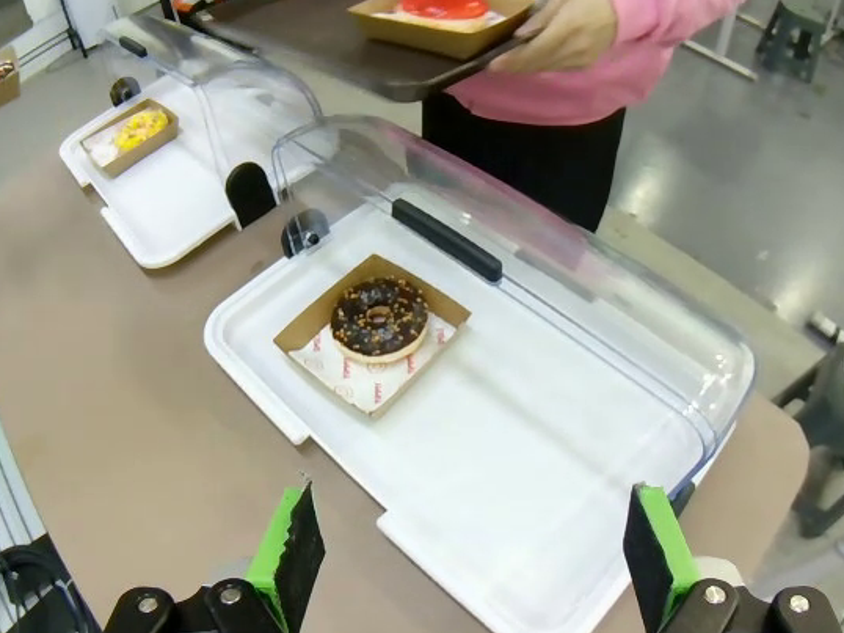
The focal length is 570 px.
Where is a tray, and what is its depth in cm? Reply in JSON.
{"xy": [499, 475], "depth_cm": 47.1}
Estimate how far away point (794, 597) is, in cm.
8.3
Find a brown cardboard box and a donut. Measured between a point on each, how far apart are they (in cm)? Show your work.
Brown cardboard box: at (300, 330), depth ~ 53.2 cm
Donut: at (381, 314), depth ~ 53.6 cm
Offset across the image ~ 8.1 cm
Depth offset = 53.6 - 53.2 = 0.4 cm
Total distance = sqrt(offset across the image**2 + depth offset**2) = sqrt(8.1**2 + 0.4**2) = 8.1 cm
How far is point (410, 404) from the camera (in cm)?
51.1
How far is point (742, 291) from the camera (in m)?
1.783
